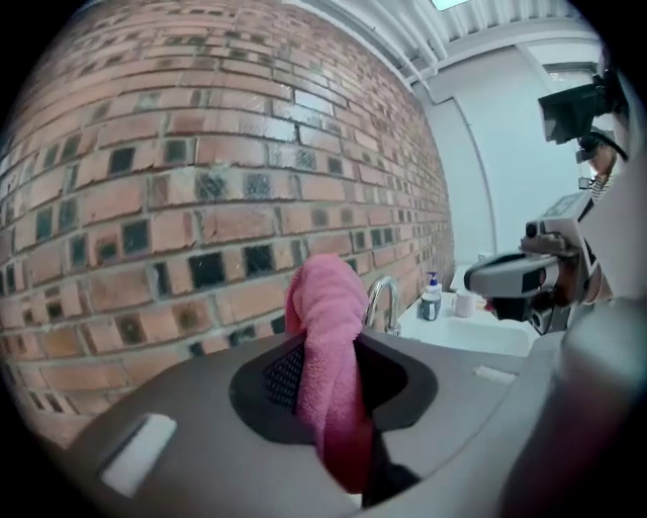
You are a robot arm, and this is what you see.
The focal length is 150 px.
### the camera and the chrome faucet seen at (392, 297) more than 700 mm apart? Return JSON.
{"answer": false}

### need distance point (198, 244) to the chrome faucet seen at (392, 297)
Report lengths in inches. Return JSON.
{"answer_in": 15.5}

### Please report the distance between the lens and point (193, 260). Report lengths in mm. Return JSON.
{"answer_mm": 175}

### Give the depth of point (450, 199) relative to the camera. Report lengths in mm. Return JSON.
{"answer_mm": 1113}

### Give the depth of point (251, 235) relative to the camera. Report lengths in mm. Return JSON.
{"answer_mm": 225}

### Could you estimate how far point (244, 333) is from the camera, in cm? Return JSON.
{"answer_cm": 21.5}

